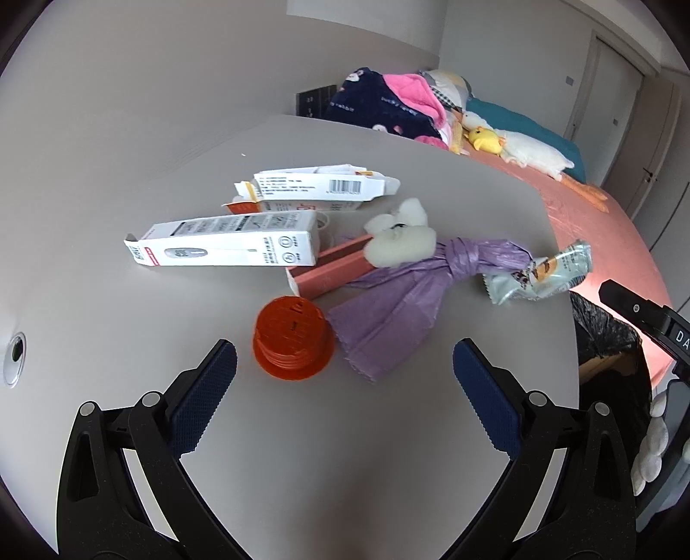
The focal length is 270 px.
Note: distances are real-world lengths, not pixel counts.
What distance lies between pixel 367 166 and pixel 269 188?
0.516ft

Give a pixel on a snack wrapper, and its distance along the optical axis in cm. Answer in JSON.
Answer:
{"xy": [539, 276], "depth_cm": 19.1}

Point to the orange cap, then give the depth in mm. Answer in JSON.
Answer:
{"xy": [293, 338], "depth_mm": 122}

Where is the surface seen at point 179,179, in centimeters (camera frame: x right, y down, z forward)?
(-21.1, -11.9, 27.5)

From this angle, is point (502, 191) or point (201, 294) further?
point (502, 191)

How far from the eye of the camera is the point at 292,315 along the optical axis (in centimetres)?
13.0

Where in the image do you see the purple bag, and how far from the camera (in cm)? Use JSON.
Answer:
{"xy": [401, 310], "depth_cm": 16.7}

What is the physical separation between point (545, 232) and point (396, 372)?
10.79 inches

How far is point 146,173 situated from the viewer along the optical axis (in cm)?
25.1

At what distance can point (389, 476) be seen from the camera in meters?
0.107

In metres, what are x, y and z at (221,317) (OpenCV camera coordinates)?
(-0.082, 0.029, 0.161)

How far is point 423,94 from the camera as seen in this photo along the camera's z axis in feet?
1.566

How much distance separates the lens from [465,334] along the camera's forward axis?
16.7cm

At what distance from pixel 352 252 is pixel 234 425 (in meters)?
0.130

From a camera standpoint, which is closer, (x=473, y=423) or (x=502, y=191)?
(x=473, y=423)

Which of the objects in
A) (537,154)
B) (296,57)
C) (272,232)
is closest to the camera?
(272,232)

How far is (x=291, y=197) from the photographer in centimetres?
20.1

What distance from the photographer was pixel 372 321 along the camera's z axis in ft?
0.521

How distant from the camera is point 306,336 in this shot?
0.407 feet

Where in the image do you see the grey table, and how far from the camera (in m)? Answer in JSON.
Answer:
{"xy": [201, 188], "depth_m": 0.260}

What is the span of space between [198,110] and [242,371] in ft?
1.147

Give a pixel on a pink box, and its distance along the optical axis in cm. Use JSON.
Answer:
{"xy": [330, 274], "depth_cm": 16.9}
